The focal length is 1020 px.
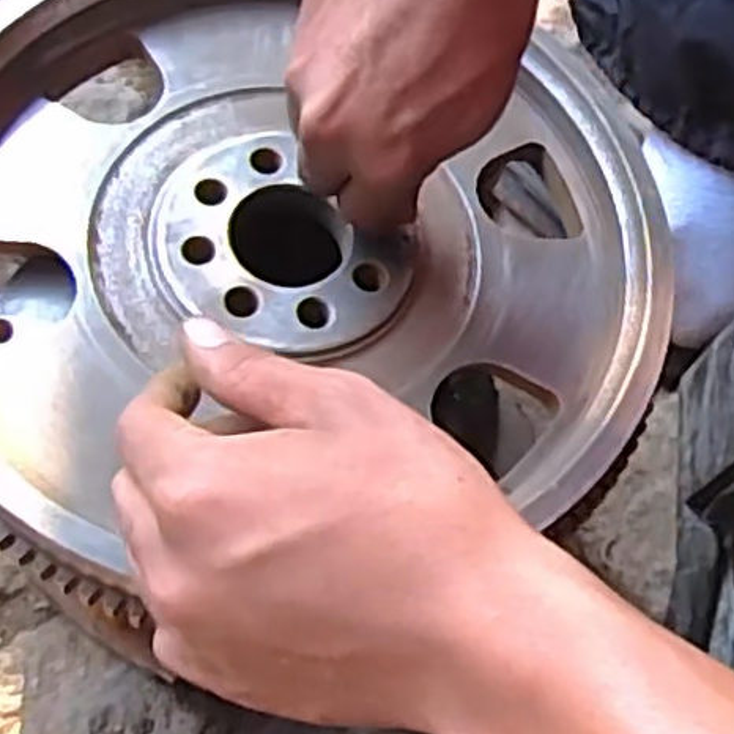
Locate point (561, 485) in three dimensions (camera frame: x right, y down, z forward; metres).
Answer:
(0.069, 0.042, 0.370)

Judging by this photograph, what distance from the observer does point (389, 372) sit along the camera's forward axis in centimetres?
41.1

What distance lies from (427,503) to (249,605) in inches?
1.95

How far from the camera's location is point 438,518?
248 millimetres

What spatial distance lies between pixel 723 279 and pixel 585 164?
209mm

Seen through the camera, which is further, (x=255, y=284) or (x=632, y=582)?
(x=632, y=582)

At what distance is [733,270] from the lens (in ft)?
2.029

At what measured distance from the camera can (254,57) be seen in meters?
0.468

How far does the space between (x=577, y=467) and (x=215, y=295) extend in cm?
15.5

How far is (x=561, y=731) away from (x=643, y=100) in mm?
448

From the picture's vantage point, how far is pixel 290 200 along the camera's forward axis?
439 millimetres

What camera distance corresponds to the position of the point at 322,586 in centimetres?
25.0

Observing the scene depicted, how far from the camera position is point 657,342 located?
40.6cm

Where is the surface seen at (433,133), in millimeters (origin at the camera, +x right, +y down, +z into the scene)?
(23, -80, 346)

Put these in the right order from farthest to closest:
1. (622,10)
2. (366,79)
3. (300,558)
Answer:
(622,10)
(366,79)
(300,558)

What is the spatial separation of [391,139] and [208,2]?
180mm

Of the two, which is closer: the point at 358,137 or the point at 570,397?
the point at 358,137

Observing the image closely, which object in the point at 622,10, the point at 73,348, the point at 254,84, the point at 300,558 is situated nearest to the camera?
the point at 300,558

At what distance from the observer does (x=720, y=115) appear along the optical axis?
1.831 feet

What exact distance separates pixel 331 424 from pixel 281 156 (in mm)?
204

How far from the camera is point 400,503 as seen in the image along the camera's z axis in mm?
251

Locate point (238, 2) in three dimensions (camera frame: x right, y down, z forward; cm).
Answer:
(-6.1, -17.4, 47.6)

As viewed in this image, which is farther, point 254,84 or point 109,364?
point 254,84
